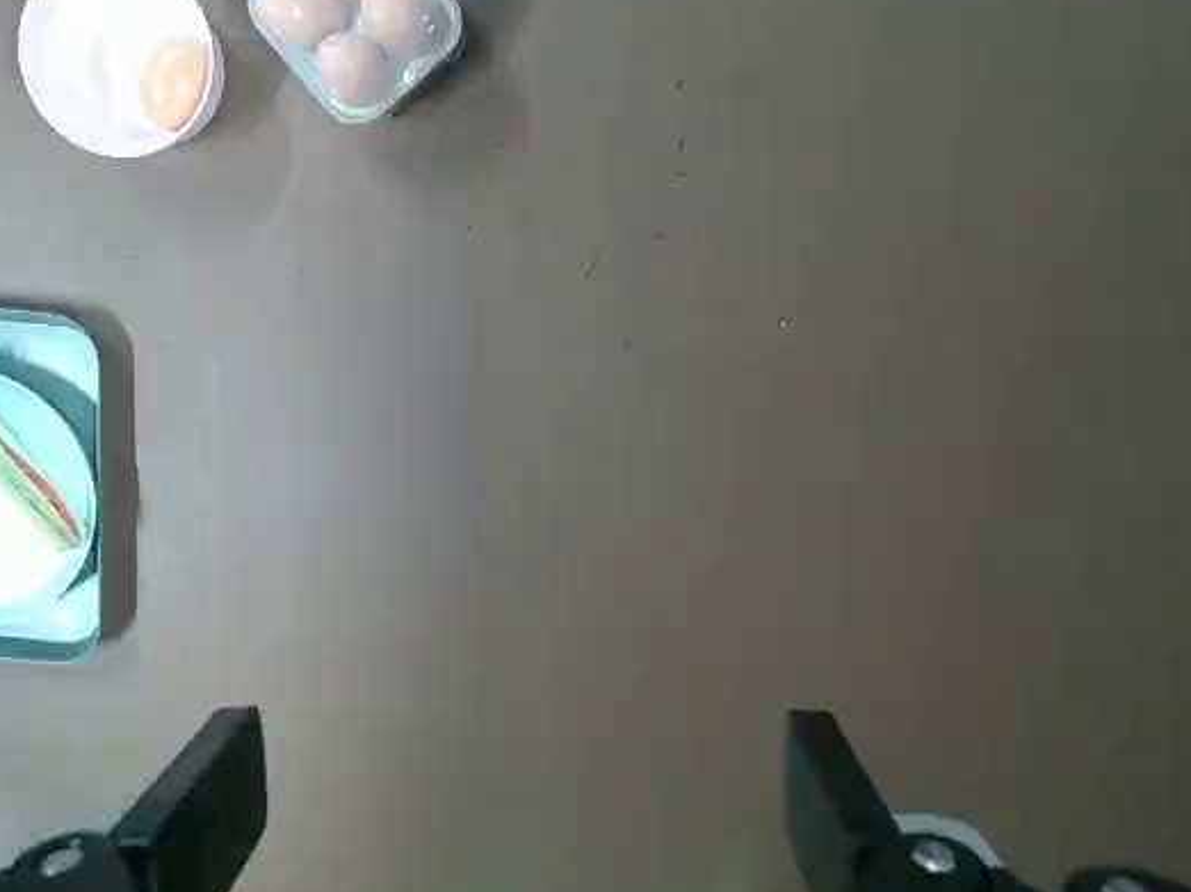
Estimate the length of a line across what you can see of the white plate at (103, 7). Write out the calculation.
Real span: about 11.9 cm
Opposite edges: (31, 97), (202, 11)
Span in pixels = sqrt((202 - 31)^2 + (97 - 11)^2) = 191 px
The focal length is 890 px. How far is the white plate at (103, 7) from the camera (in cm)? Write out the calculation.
Distance = focal length * real span / span in pixels = 890 * 11.9 / 191 = 55.5 cm
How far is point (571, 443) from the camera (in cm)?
60.6
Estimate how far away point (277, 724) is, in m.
0.645
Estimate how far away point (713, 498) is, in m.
0.610
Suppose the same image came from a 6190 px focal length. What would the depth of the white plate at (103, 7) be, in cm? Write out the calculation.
Distance = focal length * real span / span in pixels = 6190 * 11.9 / 191 = 385.7 cm
